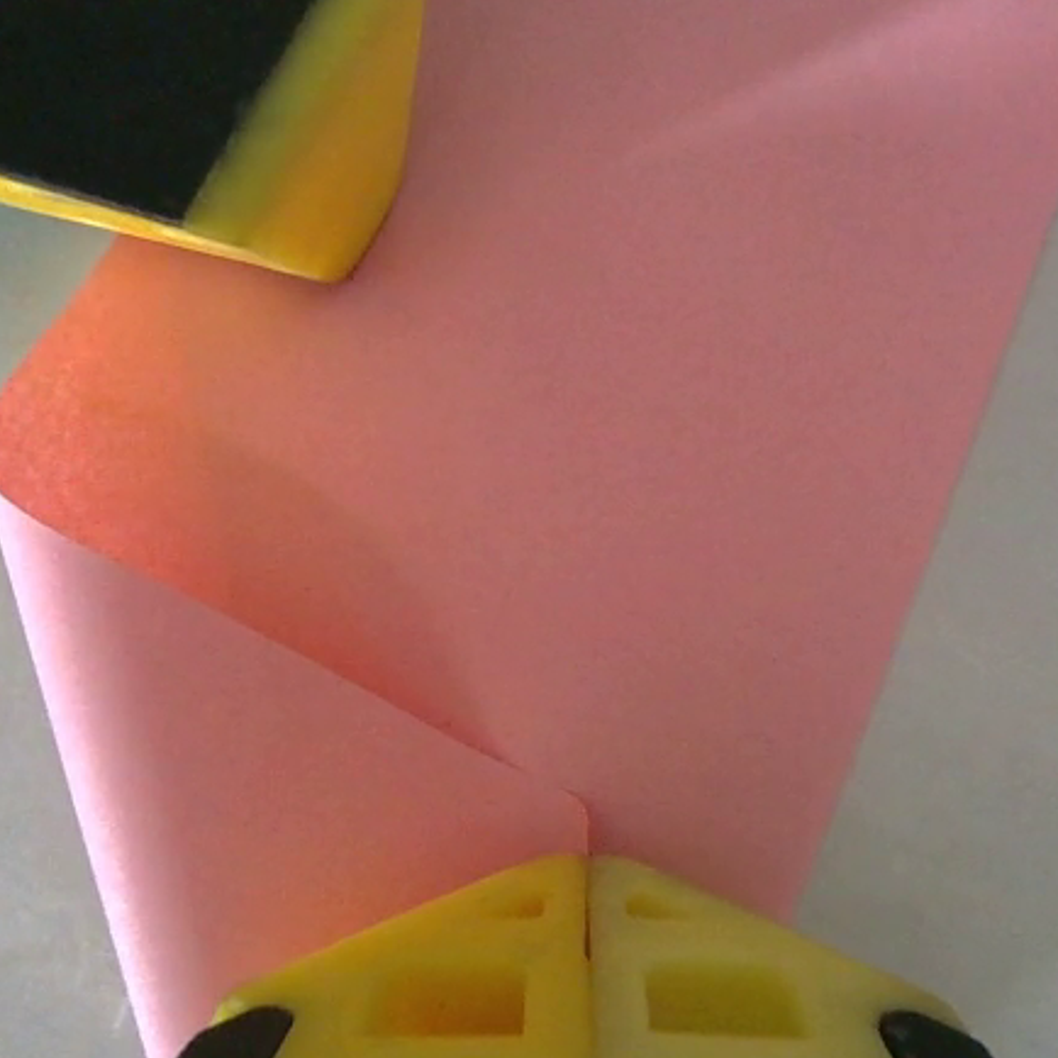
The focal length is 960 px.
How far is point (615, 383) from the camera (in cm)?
10.5
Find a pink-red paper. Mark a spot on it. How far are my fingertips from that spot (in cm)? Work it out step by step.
Where the fingertips would meet: at (586, 905), depth ≈ 9.4 cm
Pink-red paper: at (483, 539), depth ≈ 10.3 cm
Ahead = object depth − fingertip depth = 10.3 − 9.4 = 0.9 cm
Right of the fingertips ≈ -1.1 cm
Down from the fingertips ≈ -3.6 cm
Distance = √(ahead² + right² + down²) = √(0.9² + (-1.1)² + (-3.6)²) = 3.9 cm
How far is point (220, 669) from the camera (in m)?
0.103
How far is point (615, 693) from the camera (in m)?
0.099
